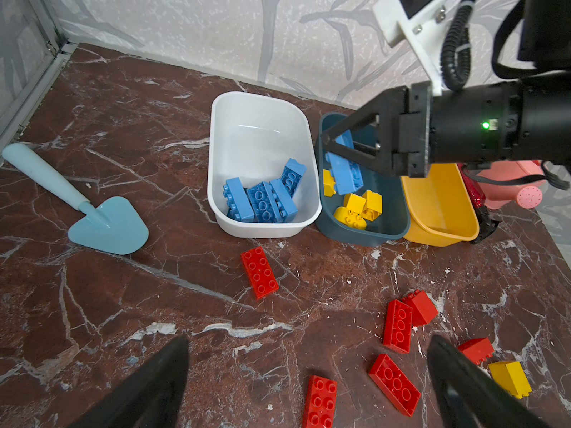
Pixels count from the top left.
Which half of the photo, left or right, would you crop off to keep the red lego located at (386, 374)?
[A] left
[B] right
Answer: A
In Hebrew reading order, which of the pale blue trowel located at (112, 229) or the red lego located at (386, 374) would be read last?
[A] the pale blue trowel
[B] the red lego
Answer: A
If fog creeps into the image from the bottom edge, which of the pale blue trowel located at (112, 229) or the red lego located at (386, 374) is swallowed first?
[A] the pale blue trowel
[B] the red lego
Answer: B
